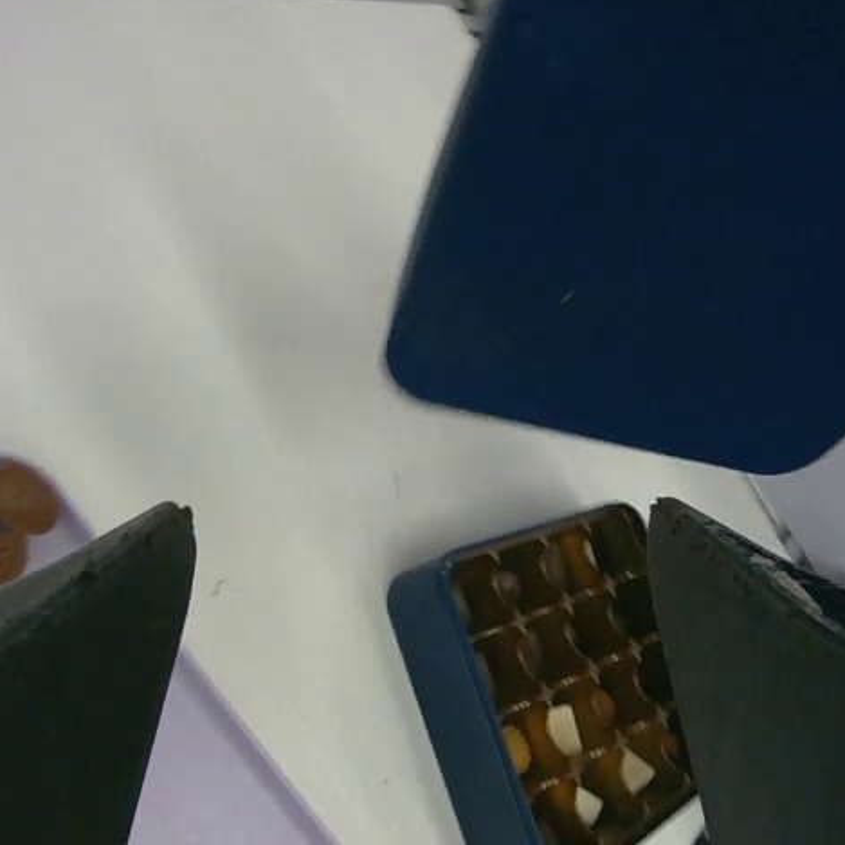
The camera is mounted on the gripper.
To slide the dark blue lid toward the centre of the photo, which side of it should I push, right or left?
Answer: right
To set a sponge in the same half of the image as the dark blue lid, should the robot put it in the right or left half?
Answer: right
